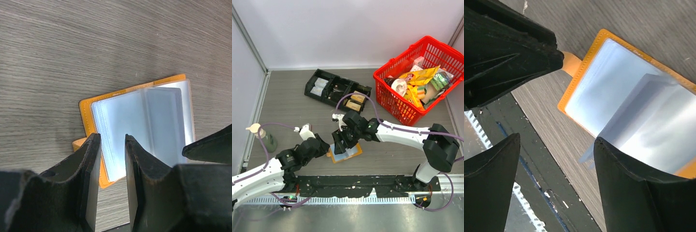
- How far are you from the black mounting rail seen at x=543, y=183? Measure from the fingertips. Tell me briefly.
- I'd put it at 17.1 centimetres.
